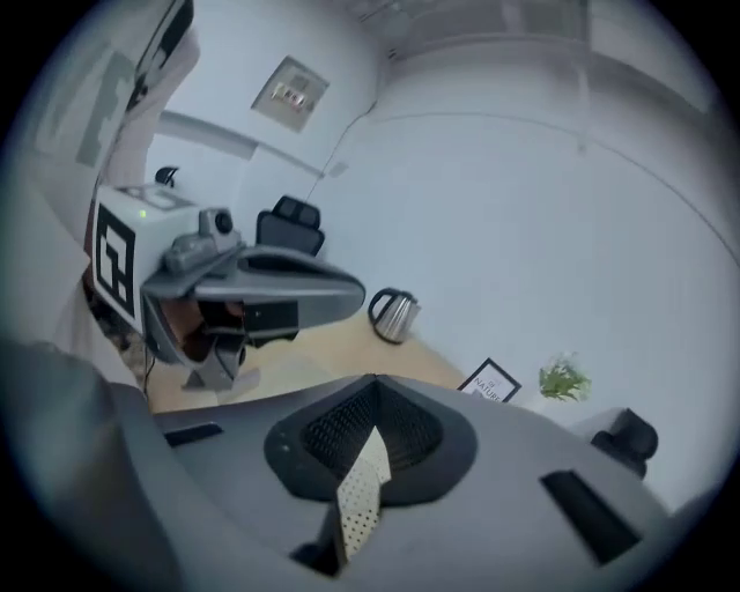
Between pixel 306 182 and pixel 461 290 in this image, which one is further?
pixel 306 182

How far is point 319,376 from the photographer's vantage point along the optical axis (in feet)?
1.498

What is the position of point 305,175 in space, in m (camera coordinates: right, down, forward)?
(-0.586, -1.062, 1.349)

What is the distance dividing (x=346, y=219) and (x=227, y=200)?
1.040 metres

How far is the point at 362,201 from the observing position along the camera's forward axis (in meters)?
1.243

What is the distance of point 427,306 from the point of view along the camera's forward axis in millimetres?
883

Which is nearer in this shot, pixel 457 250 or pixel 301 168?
pixel 457 250

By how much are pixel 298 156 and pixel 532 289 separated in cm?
185.7

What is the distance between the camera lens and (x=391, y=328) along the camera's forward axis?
2.451 ft

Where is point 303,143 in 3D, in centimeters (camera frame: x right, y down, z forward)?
(-58.1, -128.7, 118.3)

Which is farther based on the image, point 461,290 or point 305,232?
point 305,232

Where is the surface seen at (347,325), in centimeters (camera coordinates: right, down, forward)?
(-10.3, 14.1, 75.4)

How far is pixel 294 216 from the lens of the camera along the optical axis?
1187 millimetres

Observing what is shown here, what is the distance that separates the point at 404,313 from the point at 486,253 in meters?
0.472

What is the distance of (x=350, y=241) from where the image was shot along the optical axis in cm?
128.8

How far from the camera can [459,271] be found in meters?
0.787

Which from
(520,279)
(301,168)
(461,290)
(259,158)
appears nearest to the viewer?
(520,279)

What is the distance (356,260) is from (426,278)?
539 millimetres

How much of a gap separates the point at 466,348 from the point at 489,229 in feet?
1.863

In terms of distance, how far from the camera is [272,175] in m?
1.199

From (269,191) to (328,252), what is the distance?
0.756 metres

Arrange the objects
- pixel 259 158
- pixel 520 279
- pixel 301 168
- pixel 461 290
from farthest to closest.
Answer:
pixel 301 168 → pixel 259 158 → pixel 461 290 → pixel 520 279

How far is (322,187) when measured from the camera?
1.456m
